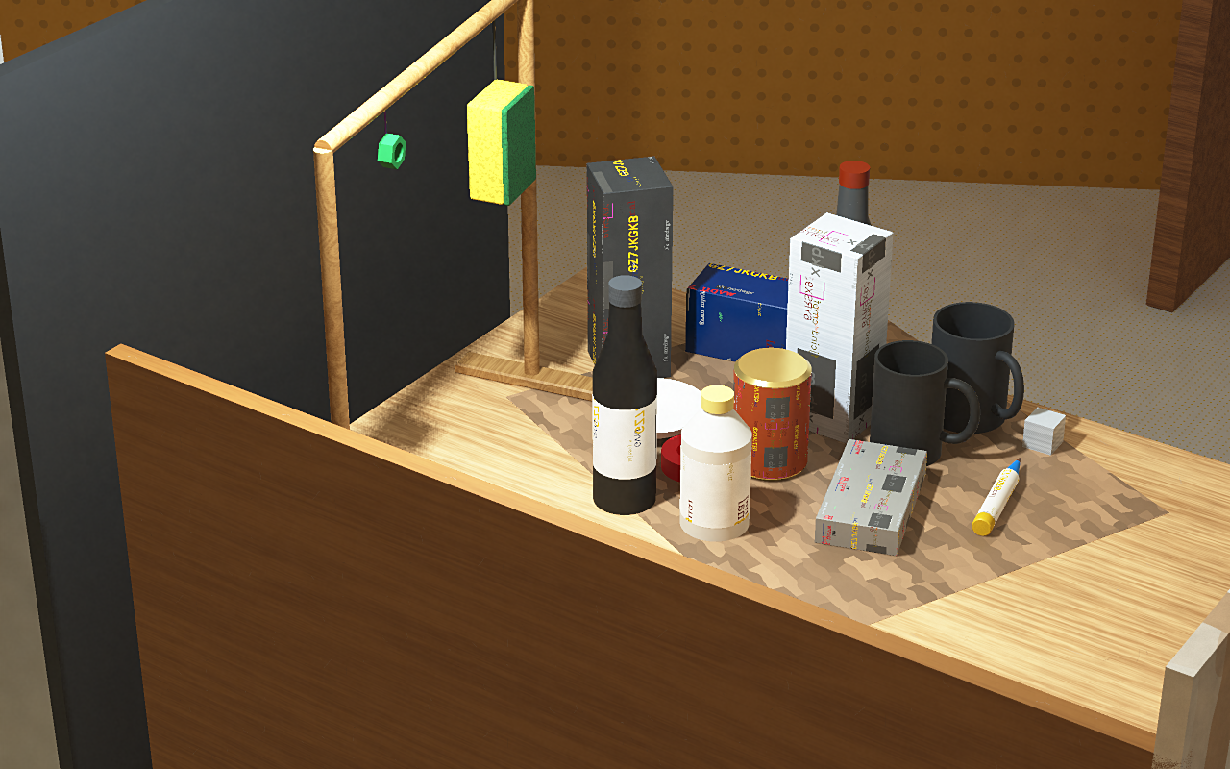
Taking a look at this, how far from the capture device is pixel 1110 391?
14.446ft

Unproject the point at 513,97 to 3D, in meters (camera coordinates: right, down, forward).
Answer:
(-0.093, -0.264, 2.321)

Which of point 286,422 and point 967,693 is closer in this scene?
point 967,693

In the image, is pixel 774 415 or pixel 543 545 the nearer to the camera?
pixel 543 545

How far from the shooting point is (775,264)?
4818mm

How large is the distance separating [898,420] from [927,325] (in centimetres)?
221.4

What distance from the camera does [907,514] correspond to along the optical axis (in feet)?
7.702

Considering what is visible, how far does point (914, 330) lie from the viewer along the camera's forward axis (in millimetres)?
4595

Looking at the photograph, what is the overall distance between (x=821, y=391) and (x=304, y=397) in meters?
0.559

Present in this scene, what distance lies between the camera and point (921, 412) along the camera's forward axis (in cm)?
241.6

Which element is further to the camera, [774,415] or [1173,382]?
[1173,382]

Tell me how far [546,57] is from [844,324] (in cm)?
274.4

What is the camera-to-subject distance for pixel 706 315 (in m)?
2.614

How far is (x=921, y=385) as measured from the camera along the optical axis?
2400 millimetres

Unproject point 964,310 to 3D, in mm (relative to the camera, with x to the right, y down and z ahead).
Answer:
(349, -73, 2520)

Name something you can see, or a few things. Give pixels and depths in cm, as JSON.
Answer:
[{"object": "mug", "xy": [978, 362], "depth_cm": 246.3}, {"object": "sponge", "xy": [502, 142], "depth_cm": 231.2}]

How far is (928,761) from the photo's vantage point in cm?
184.3

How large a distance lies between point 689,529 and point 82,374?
0.584m
